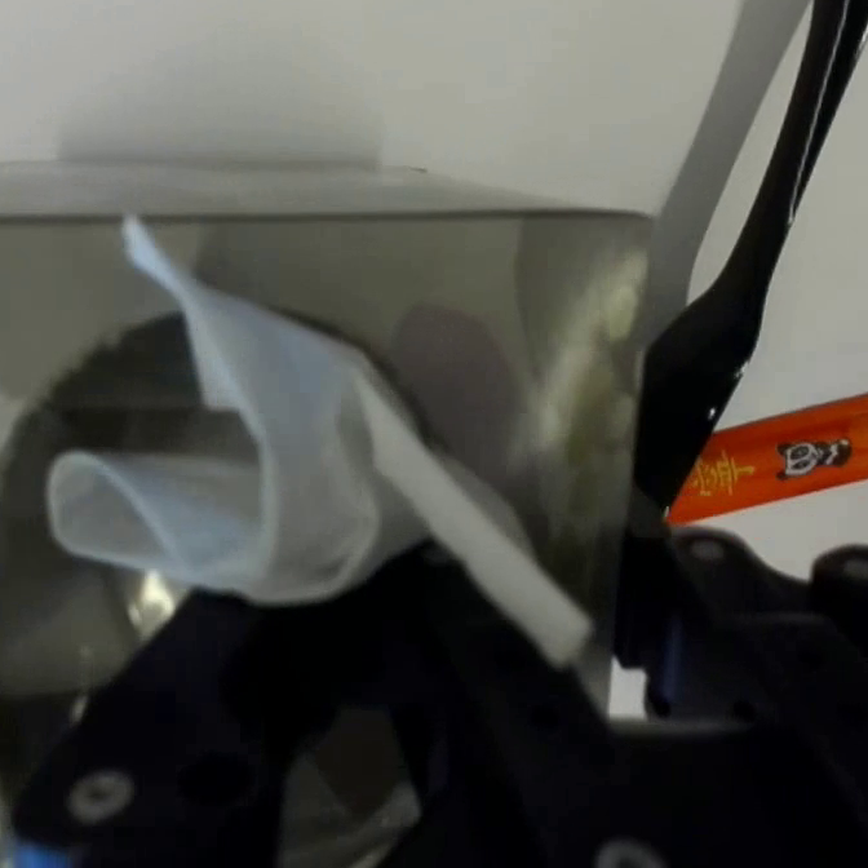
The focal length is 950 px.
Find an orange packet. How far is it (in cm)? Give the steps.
Position in the image: (801, 455)
Edge pixels: (782, 415), (801, 494)
Apparent span = sqrt((801 - 782)^2 + (494 - 415)^2) = 81 px
True span: about 2.7 cm
Distance = focal length * true span / apparent span = 950 * 2.7 / 81 = 31.7 cm
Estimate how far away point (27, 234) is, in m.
0.116
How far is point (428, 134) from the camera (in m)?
0.259
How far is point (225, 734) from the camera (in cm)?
9.2
